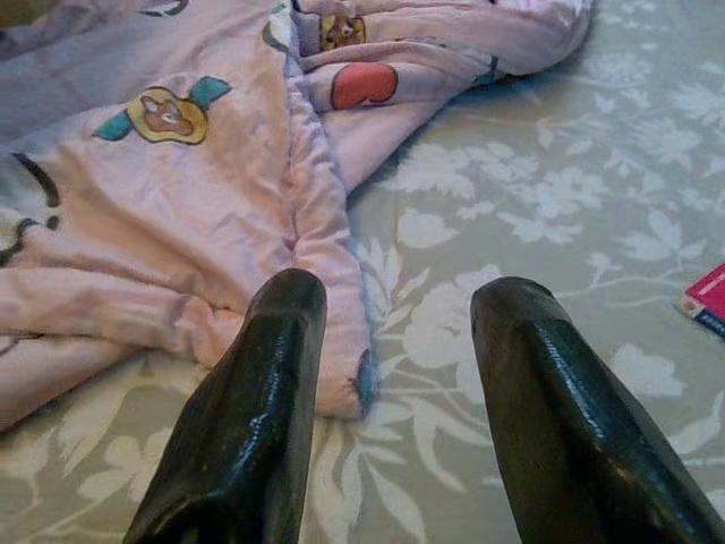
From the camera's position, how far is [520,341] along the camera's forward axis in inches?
2.90

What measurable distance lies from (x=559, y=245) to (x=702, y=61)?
0.434 m

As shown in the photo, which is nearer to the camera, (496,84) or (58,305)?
(58,305)

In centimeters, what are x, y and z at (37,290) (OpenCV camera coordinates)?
(-20.6, 1.2, 29.0)

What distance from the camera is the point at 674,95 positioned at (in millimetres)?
532

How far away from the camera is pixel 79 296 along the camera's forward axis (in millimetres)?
289

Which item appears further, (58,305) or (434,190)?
(434,190)

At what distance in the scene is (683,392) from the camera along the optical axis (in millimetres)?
286

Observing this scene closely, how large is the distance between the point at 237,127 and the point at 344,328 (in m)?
0.206

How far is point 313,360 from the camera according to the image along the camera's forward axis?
0.275 ft

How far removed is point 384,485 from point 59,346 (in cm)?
21.3

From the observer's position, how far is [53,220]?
338 millimetres

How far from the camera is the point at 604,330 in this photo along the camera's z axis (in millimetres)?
318

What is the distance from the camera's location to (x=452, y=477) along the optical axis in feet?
0.836

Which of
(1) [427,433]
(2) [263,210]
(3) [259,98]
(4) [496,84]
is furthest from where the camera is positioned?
(4) [496,84]

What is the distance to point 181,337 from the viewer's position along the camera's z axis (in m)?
0.295

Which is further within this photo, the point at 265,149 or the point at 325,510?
the point at 265,149

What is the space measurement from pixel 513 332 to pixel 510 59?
1.669ft

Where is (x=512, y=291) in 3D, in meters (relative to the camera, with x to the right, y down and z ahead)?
(0.031, 0.004, 0.092)

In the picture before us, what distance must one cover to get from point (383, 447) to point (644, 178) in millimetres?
364

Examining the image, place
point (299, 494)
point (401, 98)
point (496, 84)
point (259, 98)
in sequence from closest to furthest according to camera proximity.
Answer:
point (299, 494) → point (259, 98) → point (401, 98) → point (496, 84)

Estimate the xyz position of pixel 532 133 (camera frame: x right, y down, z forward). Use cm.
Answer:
(18.5, -14.9, 48.4)

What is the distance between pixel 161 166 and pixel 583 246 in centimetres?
35.2
